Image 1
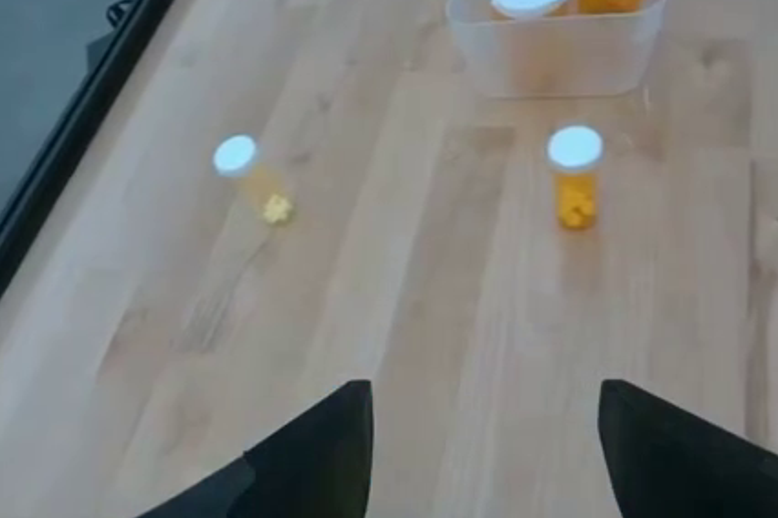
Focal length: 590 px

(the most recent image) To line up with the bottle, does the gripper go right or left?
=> left
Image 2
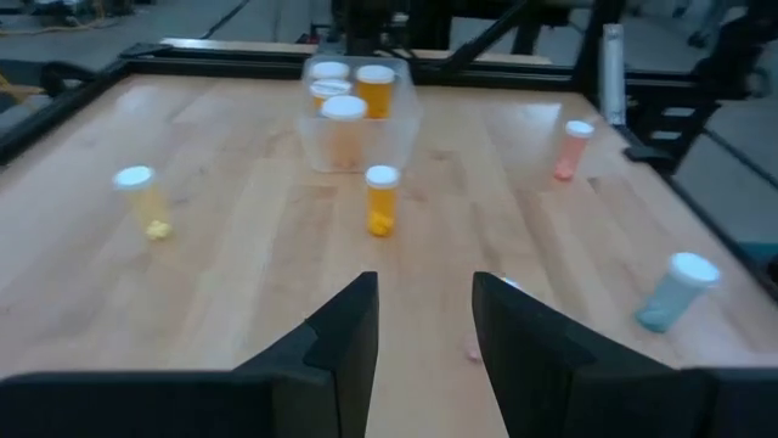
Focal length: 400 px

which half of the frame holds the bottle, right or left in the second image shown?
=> right
